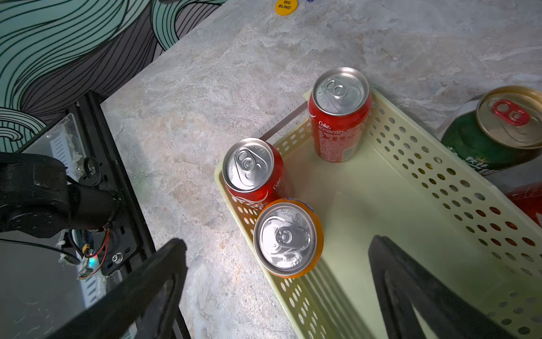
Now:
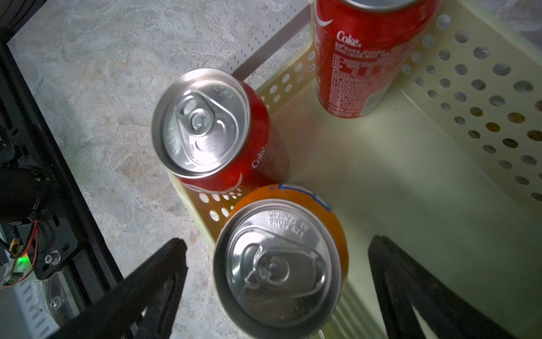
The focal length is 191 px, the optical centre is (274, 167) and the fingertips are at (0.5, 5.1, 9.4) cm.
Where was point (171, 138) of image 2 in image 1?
[232, 171]
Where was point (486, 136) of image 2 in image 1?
[420, 176]
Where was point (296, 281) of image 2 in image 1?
[295, 242]
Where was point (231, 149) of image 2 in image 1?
[263, 179]
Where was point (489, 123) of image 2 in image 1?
[419, 168]
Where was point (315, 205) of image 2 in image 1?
[306, 207]
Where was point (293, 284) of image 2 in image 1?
[294, 243]
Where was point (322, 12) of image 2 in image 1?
[311, 111]
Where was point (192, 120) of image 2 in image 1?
[243, 163]
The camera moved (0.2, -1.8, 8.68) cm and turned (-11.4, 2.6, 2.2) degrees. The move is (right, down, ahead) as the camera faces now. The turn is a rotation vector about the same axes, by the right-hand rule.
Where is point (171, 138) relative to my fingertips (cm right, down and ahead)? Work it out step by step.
In image 1: (232, 171)
Lens distortion: small
Corrected for the turn = (232, 171) rotated by (11.4, -2.6, -2.2) degrees = (222, 134)
Disparity in x = 222 - 171 = 51 px
Pixels from centre = 222 - 274 = -52 px
Depth = (focal length * move right - pixels from centre * move ahead) / disparity = (191 * 0.2 - (-52) * 8.68) / 51 = (38.2 - (-451.36)) / 51 = 489.56 / 51 = 9.6 cm
Right of the camera = (x - centre x) * depth / focal length = (171 - 274) * 9.6 / 191 = -5.2 cm
Down from the camera = (y - centre y) * depth / focal length = (138 - 167) * 9.6 / 191 = -1.5 cm
From the fingertips = (right, down, depth) - fingertips = (-5.2, -1.5, 9.6) - (0.5, 5.1, 9.4) = (-5.7, -6.6, 0.2) cm
Between the fingers? no
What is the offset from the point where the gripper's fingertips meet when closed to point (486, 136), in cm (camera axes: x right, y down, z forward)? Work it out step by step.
In image 1: (420, 176)
Lens distortion: small
Corrected for the turn = (420, 176) rotated by (11.4, -2.6, -2.2) degrees = (408, 133)
Disparity in x = 408 - 486 = -78 px
Pixels from centre = 408 - 274 = 134 px
Depth = (focal length * move right - pixels from centre * move ahead) / disparity = (191 * 0.2 - 134 * 8.68) / (-78) = (38.2 - 1163.12) / (-78) = -1124.92 / (-78) = 14.4 cm
Right of the camera ≈ 16.1 cm
Down from the camera ≈ -2.2 cm
From the fingertips = (right, down, depth) - fingertips = (16.1, -2.2, 14.4) - (0.5, 5.1, 9.4) = (15.6, -7.3, 5.0) cm
Between the fingers? no
